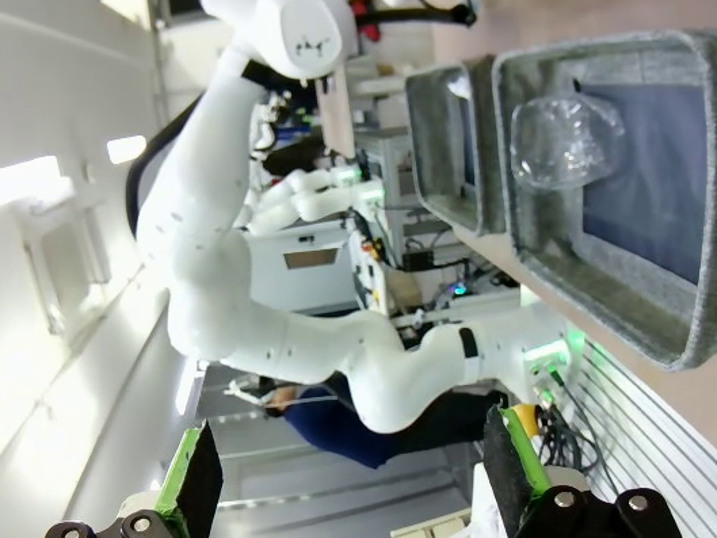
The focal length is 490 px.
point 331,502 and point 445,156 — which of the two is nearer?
point 445,156

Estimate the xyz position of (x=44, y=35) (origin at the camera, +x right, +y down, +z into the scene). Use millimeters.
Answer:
(-2064, -1605, 2578)

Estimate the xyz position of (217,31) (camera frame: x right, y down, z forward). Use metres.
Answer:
(-1.650, -2.871, 5.326)

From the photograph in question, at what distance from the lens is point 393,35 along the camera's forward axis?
3.593 metres

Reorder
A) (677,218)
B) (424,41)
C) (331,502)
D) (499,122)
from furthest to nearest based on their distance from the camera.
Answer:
1. (331,502)
2. (424,41)
3. (499,122)
4. (677,218)

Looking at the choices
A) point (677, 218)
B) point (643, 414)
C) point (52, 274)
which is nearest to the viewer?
point (677, 218)

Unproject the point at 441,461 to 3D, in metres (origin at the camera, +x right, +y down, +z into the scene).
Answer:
(0.765, 1.735, 4.227)

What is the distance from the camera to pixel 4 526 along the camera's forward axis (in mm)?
1498

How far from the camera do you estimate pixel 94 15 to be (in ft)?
11.263

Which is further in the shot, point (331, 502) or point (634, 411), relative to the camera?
point (331, 502)

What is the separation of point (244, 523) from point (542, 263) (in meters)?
3.859

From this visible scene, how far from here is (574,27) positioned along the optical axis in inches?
17.12

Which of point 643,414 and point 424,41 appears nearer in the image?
point 643,414

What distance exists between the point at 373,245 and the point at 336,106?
27.72 inches

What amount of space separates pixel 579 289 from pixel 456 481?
13.229 ft

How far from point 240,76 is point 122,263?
3.488 m

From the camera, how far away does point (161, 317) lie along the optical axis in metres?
4.113

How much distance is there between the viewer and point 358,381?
0.788 meters

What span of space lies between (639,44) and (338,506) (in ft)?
13.444

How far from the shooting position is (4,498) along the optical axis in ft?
5.129

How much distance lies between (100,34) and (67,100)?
115.2 cm

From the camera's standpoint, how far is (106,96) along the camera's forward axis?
3666 millimetres

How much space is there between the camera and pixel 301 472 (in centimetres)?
413.0
